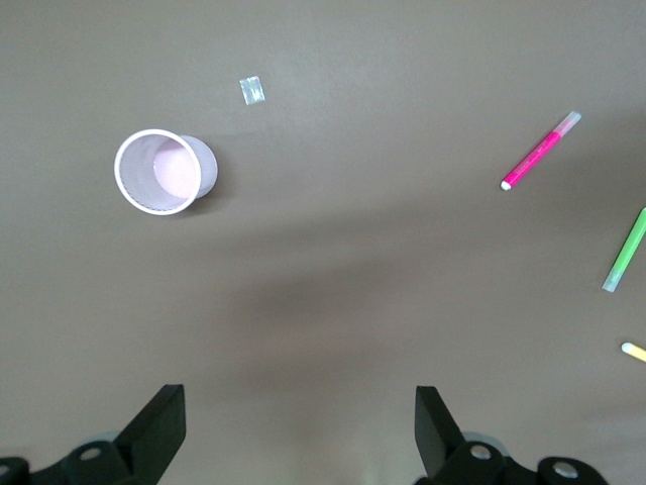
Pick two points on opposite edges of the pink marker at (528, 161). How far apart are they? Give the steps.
Real size ≈ 13.8 cm
Edges: (502, 188), (578, 113)
Apparent size = sqrt((578 - 502)^2 + (188 - 113)^2) = 107 px
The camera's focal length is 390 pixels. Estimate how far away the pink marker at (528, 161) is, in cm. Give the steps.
Distance = focal length * real size / apparent size = 390 * 13.8 / 107 = 50.3 cm
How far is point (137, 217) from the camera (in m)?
0.52
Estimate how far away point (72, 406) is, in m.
0.58
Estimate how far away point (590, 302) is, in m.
0.59
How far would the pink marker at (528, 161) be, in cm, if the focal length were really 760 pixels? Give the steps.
Distance = focal length * real size / apparent size = 760 * 13.8 / 107 = 98.0 cm
